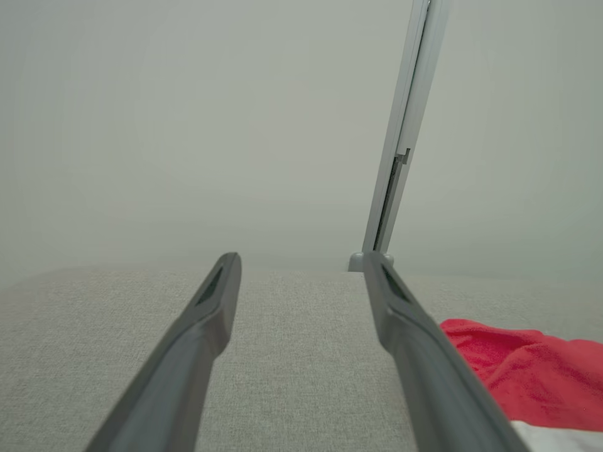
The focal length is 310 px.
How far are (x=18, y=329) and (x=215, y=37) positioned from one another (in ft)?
1.814

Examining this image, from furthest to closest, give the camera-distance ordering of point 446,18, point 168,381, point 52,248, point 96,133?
point 52,248
point 96,133
point 446,18
point 168,381

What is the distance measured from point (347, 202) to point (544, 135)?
18.76 inches

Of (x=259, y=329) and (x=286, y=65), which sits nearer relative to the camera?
(x=259, y=329)

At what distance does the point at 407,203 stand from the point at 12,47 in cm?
86.2

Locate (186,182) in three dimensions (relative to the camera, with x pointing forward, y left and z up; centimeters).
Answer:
(69.7, 25.5, 9.6)

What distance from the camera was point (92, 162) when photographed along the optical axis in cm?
66.6

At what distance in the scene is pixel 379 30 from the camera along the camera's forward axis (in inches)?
23.51

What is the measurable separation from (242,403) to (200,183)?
0.553 metres

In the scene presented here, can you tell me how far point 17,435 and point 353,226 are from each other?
2.193ft

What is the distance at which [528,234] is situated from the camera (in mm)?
793

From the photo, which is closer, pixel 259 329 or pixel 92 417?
pixel 92 417

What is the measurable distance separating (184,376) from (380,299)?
0.053 m

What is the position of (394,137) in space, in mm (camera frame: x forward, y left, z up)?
(683, -206, 195)

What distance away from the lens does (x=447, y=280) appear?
45.1 centimetres

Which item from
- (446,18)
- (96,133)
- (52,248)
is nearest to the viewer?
(446,18)

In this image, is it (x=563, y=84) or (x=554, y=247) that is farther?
(x=554, y=247)

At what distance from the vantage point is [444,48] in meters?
0.612

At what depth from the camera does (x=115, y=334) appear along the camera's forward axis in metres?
0.292

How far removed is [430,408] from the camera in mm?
59

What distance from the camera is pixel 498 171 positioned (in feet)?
2.361

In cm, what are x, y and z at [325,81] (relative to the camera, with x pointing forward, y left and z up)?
(62.9, -4.9, 29.1)

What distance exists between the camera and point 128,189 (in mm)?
694
